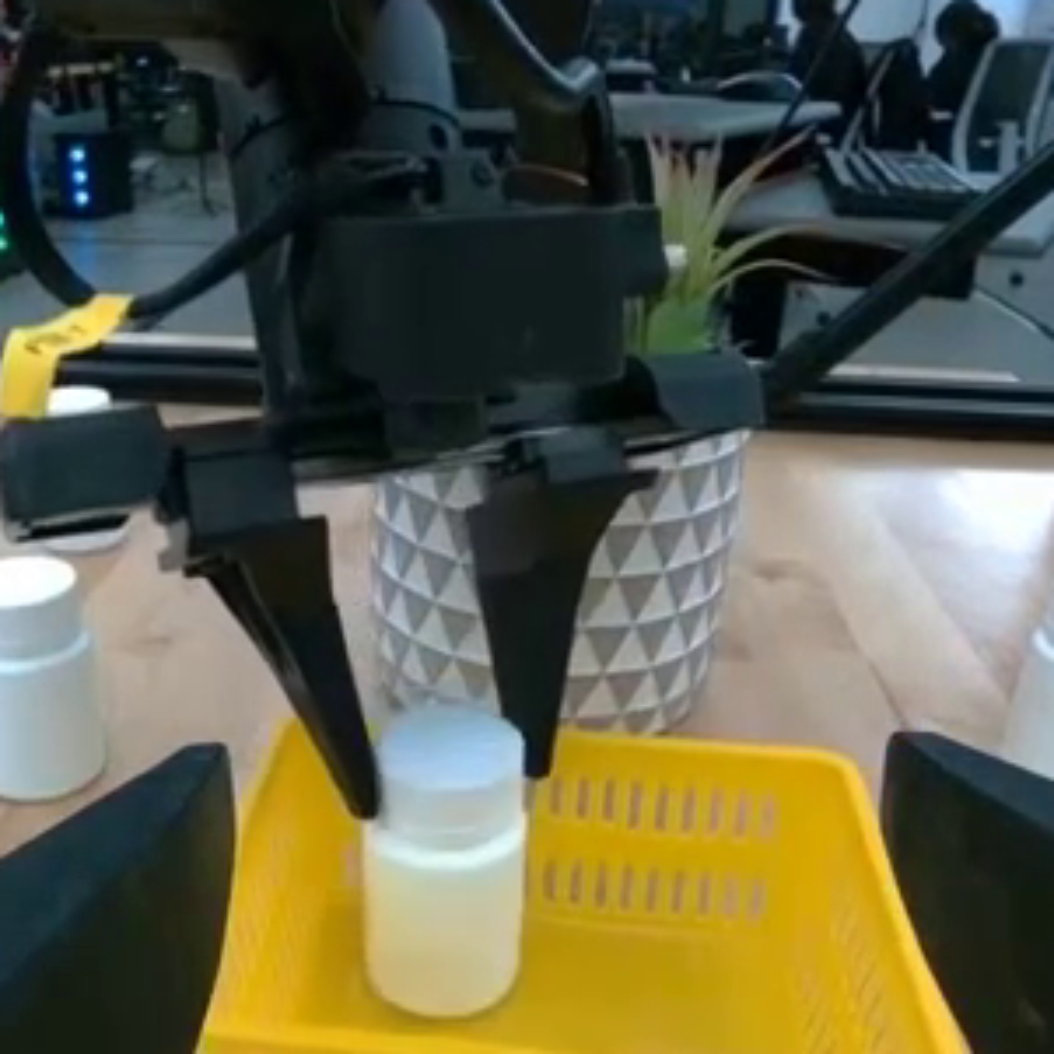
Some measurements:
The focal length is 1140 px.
Measure the width of the bottle located at (449, 831) from the image. I need it in metres. Return JSON.
Answer:
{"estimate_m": 0.037}
depth check: the bottle located at (449, 831) vs the bright yellow shallow plastic basket, which is farther
Return JSON.
Answer:
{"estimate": "bright yellow shallow plastic basket"}
longest dimension the bottle located at (449, 831)
I need it in metres. Return JSON.
Answer:
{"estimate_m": 0.078}
